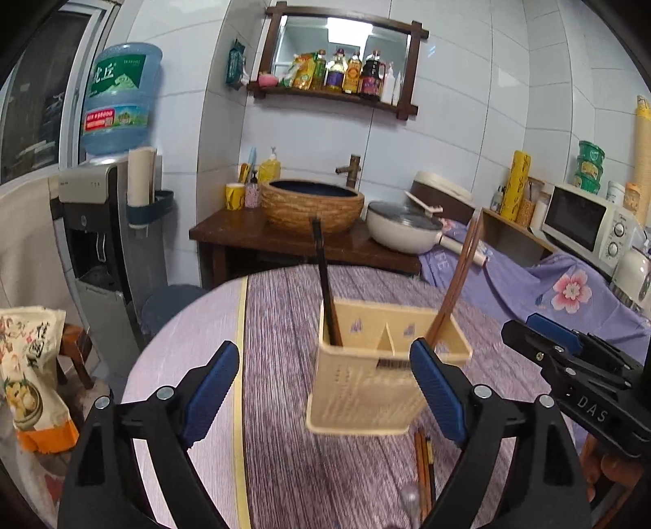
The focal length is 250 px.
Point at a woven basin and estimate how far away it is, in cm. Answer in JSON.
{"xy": [313, 203], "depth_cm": 74.3}
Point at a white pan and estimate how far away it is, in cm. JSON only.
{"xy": [403, 228], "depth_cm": 75.2}
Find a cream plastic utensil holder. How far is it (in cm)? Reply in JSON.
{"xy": [362, 378], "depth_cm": 20.1}
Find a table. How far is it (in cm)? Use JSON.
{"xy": [285, 325], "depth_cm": 42.4}
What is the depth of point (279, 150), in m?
1.053
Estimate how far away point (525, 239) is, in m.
0.911
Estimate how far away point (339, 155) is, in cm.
106.2
